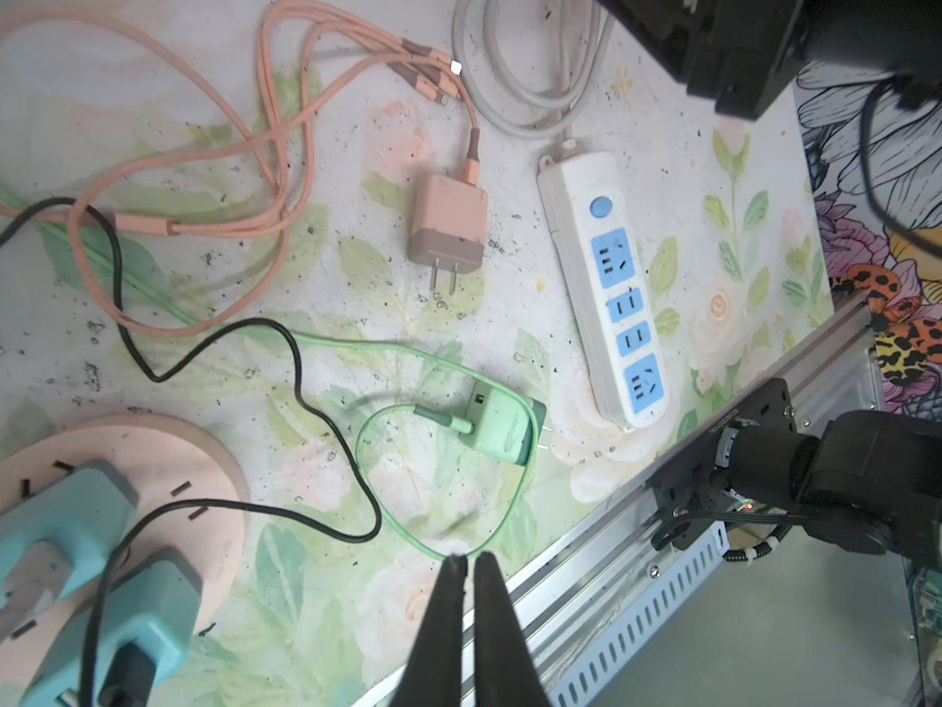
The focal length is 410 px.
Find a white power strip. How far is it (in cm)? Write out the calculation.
Location: (584, 202)
Endpoints: (572, 156), (643, 426)
Size in pixels = sqrt((643 - 572)**2 + (426 - 156)**2) = 279 px
True size ~ 18.6 cm
Depth = focal length * true size / size in pixels = 410 * 18.6 / 279 = 27.3 cm
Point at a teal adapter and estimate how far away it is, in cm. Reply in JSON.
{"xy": [78, 514], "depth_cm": 13.5}
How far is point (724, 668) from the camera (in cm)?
39.1
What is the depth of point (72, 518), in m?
0.133
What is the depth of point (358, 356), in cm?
24.0
